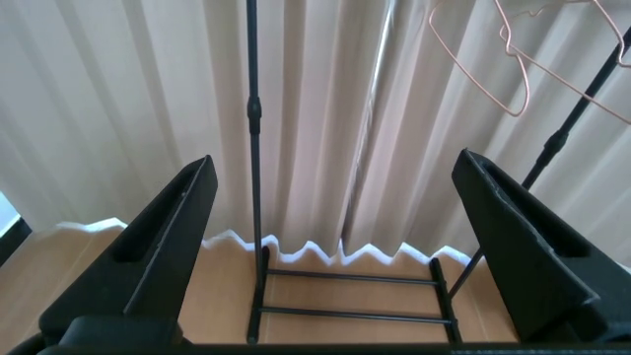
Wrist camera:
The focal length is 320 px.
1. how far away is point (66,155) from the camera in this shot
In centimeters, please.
About 122.5 centimeters.
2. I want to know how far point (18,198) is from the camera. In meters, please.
About 1.410 meters.
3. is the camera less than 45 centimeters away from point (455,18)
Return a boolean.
False
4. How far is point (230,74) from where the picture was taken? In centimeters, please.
About 95.1 centimeters.
